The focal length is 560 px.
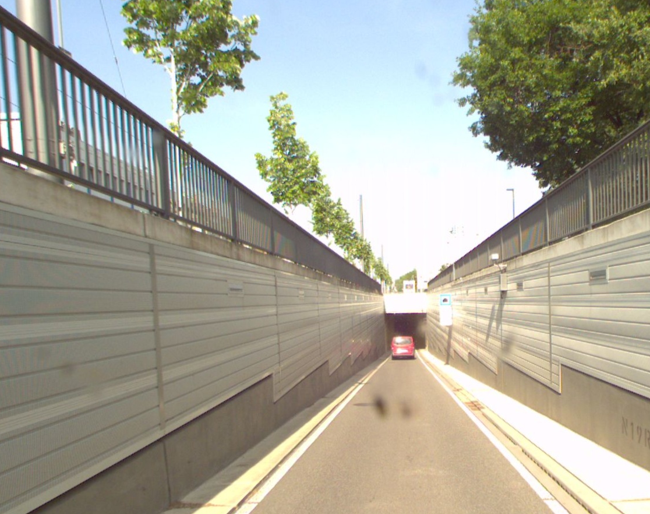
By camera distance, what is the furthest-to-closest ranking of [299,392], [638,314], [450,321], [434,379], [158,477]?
[450,321] > [434,379] > [299,392] > [638,314] > [158,477]

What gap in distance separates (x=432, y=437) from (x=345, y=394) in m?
7.27

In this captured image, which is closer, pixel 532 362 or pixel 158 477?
pixel 158 477

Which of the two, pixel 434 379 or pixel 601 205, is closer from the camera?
pixel 601 205

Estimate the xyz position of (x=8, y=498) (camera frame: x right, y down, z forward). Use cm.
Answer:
(-171, 132, 320)

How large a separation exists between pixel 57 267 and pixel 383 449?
5265 mm

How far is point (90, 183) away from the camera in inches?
195

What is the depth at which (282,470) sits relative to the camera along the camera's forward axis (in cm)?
671

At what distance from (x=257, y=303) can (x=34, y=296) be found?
5.25 m

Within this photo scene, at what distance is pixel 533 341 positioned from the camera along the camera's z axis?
427 inches

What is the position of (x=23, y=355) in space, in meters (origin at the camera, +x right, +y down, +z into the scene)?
(-1.73, 0.59, 3.51)

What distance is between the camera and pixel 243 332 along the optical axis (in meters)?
8.03

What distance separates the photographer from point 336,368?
18.1 metres

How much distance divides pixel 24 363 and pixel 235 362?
4.12 m

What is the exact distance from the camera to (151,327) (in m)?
5.15

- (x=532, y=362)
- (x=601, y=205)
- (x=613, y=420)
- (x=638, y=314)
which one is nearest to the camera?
(x=638, y=314)

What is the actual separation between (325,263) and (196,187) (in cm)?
1155

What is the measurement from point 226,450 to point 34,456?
12.1 feet

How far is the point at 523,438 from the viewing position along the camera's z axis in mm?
7817

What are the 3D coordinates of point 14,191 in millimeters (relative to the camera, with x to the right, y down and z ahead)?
(-1808, -349, 3707)

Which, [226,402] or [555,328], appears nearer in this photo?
[226,402]

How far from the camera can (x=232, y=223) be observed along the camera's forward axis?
871 cm

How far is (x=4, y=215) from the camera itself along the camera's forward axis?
3.52 metres
